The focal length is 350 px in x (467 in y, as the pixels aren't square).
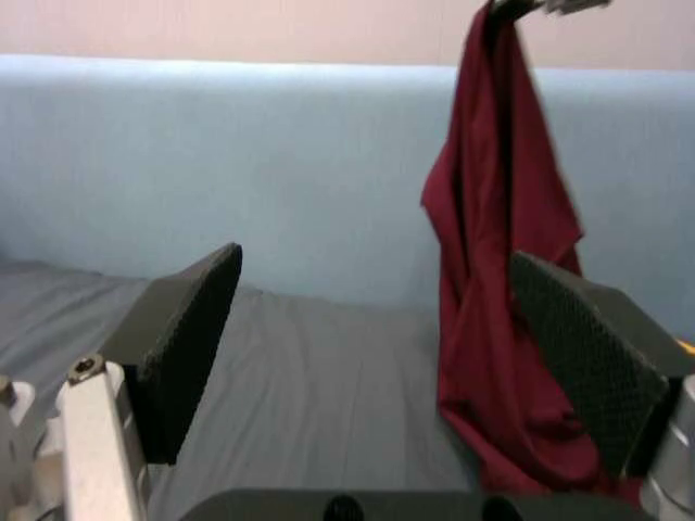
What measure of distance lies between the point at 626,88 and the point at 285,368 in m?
0.634

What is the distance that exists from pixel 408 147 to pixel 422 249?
0.469 feet

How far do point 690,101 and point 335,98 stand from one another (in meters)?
0.562

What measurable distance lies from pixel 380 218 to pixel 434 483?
36.2 centimetres

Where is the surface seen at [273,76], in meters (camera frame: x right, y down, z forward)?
(-0.124, -0.252, 0.633)

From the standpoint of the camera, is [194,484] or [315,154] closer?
[194,484]

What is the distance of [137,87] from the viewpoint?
65.2 cm

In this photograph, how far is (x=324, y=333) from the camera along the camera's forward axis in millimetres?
602

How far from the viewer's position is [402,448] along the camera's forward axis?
41.7cm

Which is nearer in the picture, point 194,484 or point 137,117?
point 194,484

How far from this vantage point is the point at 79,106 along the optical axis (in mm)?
674

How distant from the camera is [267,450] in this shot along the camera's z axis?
0.402 meters

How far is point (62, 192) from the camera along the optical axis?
28.16 inches

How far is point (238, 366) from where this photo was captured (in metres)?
0.518

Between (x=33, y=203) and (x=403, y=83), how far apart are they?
0.771 metres

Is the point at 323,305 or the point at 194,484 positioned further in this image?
the point at 323,305

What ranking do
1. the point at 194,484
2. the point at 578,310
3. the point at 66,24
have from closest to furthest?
the point at 578,310
the point at 194,484
the point at 66,24

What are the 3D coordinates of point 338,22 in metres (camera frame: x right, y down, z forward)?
(-0.008, -0.387, 0.752)

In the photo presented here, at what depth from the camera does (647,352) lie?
0.249 feet

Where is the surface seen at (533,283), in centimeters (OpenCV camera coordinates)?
(6.2, 0.5, 11.2)

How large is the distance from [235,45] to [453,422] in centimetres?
72.7

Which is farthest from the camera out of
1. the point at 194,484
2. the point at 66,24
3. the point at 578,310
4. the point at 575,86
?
the point at 66,24

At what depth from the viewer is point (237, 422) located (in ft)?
1.413
